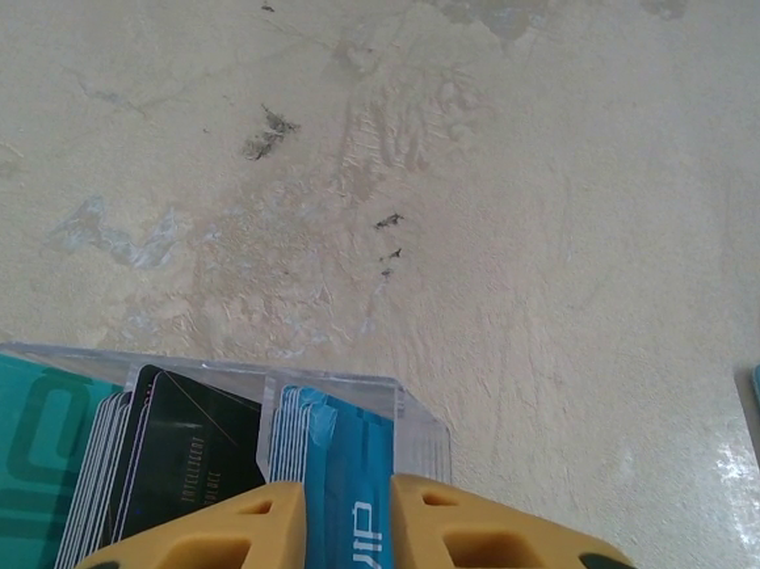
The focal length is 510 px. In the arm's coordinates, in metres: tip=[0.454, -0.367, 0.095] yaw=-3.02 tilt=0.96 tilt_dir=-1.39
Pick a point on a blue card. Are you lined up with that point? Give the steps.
Blue card: at (352, 439)
Going straight down, the gripper lands at: (354, 518)
Gap right in the image ~ -0.001 m
Gap up in the image ~ 0.019 m
Image right, in the arm's axes = (cos(yaw), sin(yaw)) = (cos(-3.02), sin(-3.02)) = (-0.993, -0.121)
Image up, in the arm's axes = (-sin(yaw), cos(yaw)) = (0.121, -0.993)
Move = gap right * image right + gap up * image up = -0.001 * (-0.993, -0.121) + 0.019 * (0.121, -0.993) = (0.003, -0.019) m
New position = tip + move = (0.454, -0.367) + (0.003, -0.019) = (0.457, -0.386) m
Length of the move = sqrt(0.003**2 + (-0.019)**2) = 0.019 m
Lined up (within 0.02 m)? 0.019 < 0.02, so yes
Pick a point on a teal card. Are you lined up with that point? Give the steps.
Teal card: at (3, 485)
Going straight down, the gripper lands at: (354, 518)
Gap right in the image ~ -0.074 m
Gap up in the image ~ 0.004 m
Image right, in the arm's axes = (cos(yaw), sin(yaw)) = (cos(-3.02), sin(-3.02)) = (-0.993, -0.121)
Image up, in the arm's axes = (-sin(yaw), cos(yaw)) = (0.121, -0.993)
Move = gap right * image right + gap up * image up = -0.074 * (-0.993, -0.121) + 0.004 * (0.121, -0.993) = (0.074, 0.005) m
New position = tip + move = (0.454, -0.367) + (0.074, 0.005) = (0.528, -0.362) m
Length of the move = sqrt(0.074**2 + 0.005**2) = 0.074 m
Lined up (within 0.02 m)? 0.074 >= 0.02, so no
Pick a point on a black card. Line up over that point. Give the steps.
Black card: at (187, 446)
Going straight down, the gripper lands at: (354, 518)
Gap right in the image ~ -0.037 m
Gap up in the image ~ 0.014 m
Image right, in the arm's axes = (cos(yaw), sin(yaw)) = (cos(-3.02), sin(-3.02)) = (-0.993, -0.121)
Image up, in the arm's axes = (-sin(yaw), cos(yaw)) = (0.121, -0.993)
Move = gap right * image right + gap up * image up = -0.037 * (-0.993, -0.121) + 0.014 * (0.121, -0.993) = (0.038, -0.009) m
New position = tip + move = (0.454, -0.367) + (0.038, -0.009) = (0.492, -0.376) m
Length of the move = sqrt(0.038**2 + (-0.009)**2) = 0.039 m
Lined up to begin with (within 0.02 m)? 0.039 >= 0.02, so no
